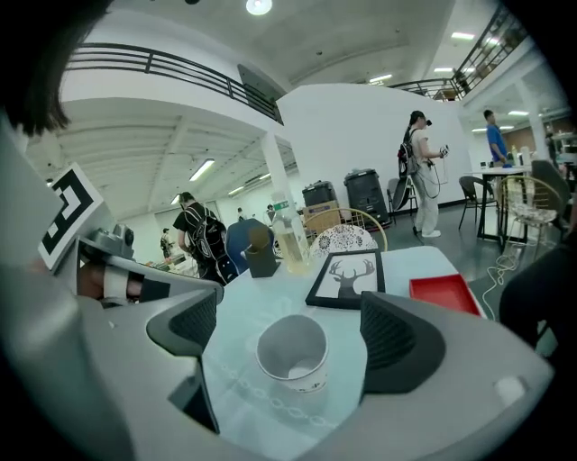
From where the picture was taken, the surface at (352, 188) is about 2064 millimetres away.
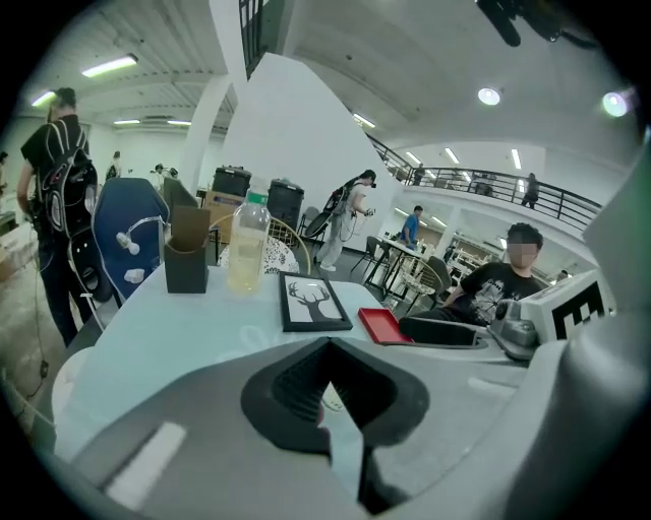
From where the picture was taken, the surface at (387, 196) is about 3459 millimetres away.
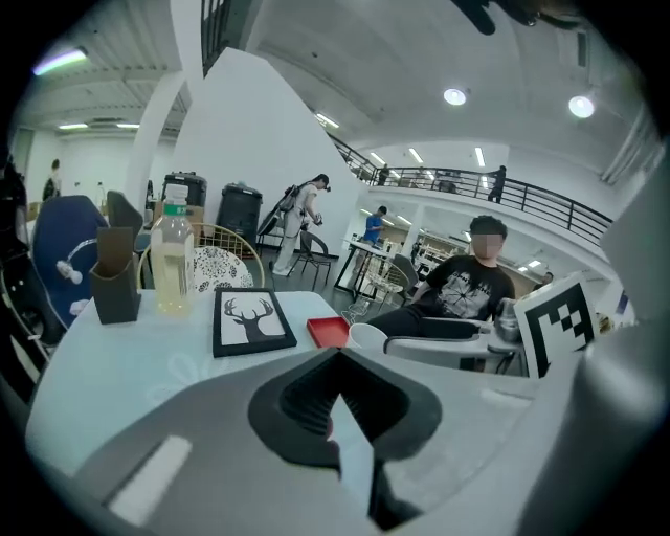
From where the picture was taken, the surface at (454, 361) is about 102 millimetres away.
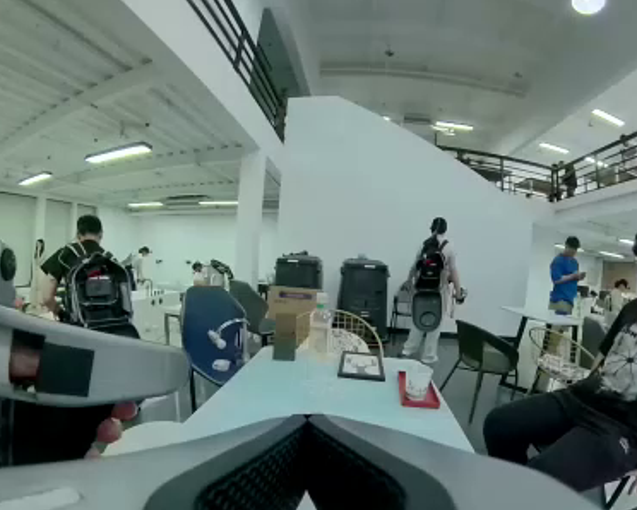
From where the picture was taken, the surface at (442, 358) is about 2624 millimetres away.
